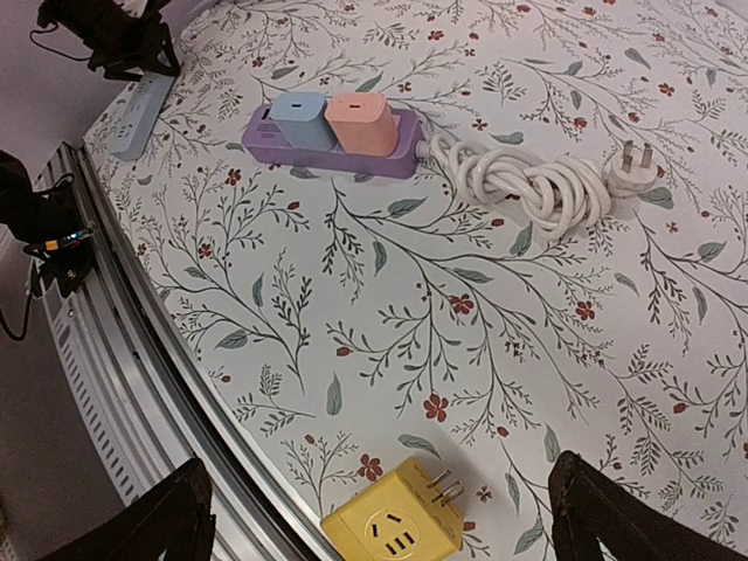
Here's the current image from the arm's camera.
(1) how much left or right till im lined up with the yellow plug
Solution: right: 13mm
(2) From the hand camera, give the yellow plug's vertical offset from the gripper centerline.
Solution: down: 111mm
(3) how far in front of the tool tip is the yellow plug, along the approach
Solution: roughly 55mm
